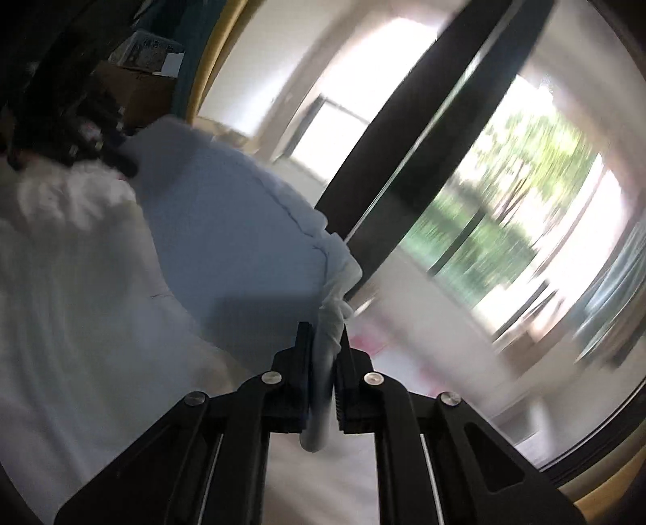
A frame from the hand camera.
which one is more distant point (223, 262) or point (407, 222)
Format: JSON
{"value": "point (407, 222)"}
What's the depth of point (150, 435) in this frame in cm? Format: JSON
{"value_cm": 4.7}
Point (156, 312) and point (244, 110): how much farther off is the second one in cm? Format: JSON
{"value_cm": 125.9}
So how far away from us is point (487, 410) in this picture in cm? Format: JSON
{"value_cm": 146.3}
